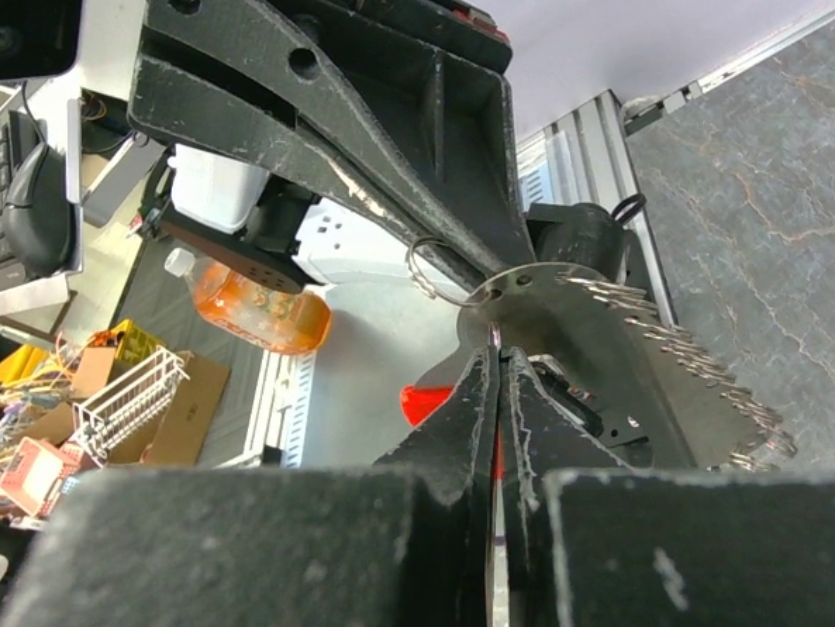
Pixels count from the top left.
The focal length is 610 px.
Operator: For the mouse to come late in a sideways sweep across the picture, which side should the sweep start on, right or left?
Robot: right
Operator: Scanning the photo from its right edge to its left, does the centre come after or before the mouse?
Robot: before
